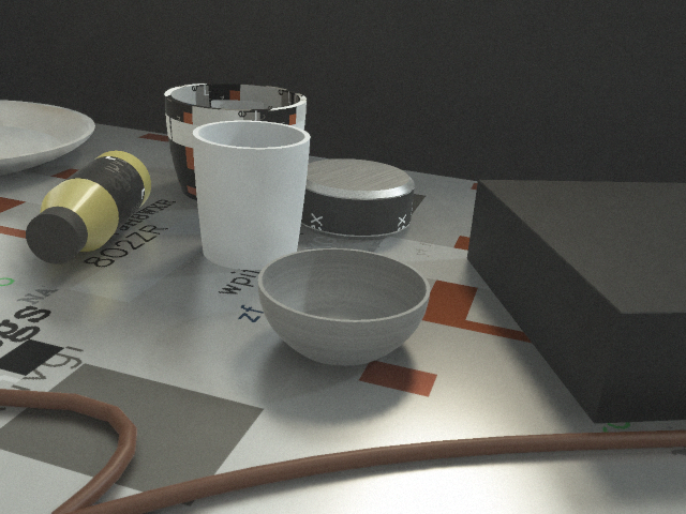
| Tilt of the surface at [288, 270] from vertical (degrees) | 11° |
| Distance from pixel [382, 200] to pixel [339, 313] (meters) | 0.122 m |
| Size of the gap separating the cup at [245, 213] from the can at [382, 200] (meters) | 0.020 m |
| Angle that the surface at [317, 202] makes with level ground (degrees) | 90° |
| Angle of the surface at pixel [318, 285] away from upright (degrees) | 30° |
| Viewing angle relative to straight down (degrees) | 67° |
